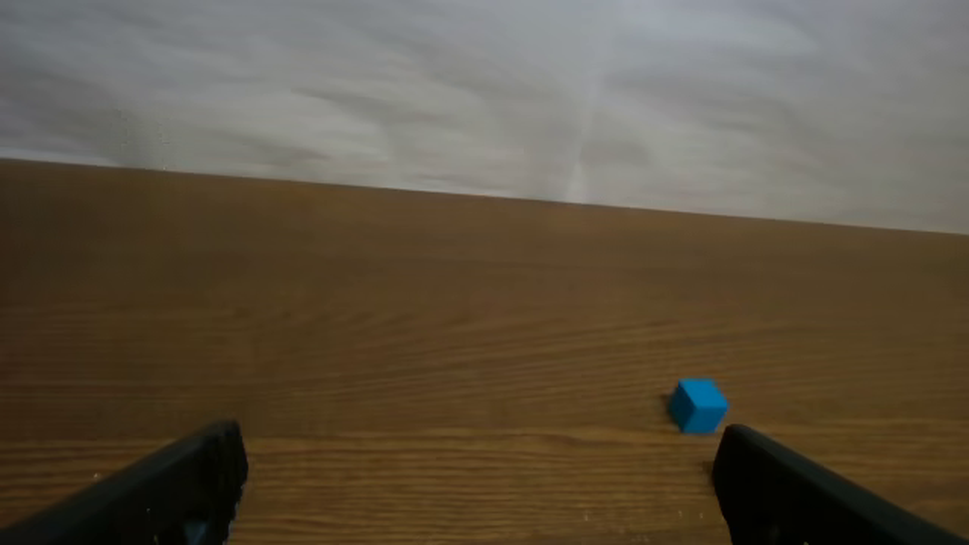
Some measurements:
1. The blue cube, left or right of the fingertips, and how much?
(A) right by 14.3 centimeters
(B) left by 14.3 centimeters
A
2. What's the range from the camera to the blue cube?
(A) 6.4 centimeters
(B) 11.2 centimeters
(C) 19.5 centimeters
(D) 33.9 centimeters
D
